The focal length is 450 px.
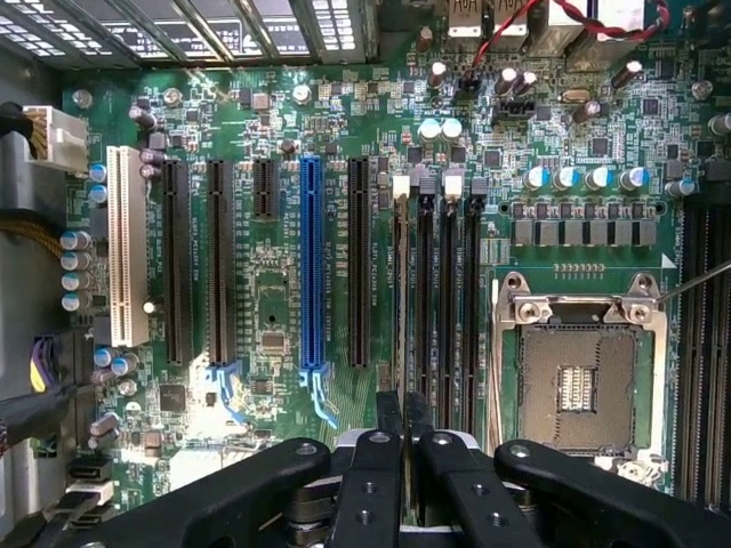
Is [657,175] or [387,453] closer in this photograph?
[387,453]

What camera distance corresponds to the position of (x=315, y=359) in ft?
0.630

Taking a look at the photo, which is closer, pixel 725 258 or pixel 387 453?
pixel 387 453

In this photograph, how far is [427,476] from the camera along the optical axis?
10.3 cm

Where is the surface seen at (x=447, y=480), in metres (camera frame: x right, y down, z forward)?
(0.017, 0.041, 0.091)

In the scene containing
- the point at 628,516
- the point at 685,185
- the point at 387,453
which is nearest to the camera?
the point at 628,516

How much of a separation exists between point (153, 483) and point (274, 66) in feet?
0.650

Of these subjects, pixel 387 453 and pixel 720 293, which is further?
pixel 720 293

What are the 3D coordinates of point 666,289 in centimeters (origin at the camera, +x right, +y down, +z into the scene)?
(13.1, 0.4, 19.3)

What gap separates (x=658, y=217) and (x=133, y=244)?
8.87 inches

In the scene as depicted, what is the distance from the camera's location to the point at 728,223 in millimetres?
187

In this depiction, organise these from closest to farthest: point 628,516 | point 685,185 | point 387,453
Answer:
point 628,516, point 387,453, point 685,185

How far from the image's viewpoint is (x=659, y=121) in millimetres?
190

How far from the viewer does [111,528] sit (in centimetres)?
7.3

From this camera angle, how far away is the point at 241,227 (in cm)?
20.0

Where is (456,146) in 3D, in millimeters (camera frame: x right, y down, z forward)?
(40, -57, 194)

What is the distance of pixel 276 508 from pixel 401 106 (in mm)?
163

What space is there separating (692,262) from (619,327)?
1.58 inches

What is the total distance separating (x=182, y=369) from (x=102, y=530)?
138 mm

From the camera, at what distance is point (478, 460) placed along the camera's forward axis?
0.339 feet

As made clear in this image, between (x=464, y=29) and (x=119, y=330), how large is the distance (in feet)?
0.616

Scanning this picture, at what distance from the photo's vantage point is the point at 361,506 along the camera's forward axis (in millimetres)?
80

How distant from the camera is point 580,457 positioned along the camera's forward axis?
0.197m
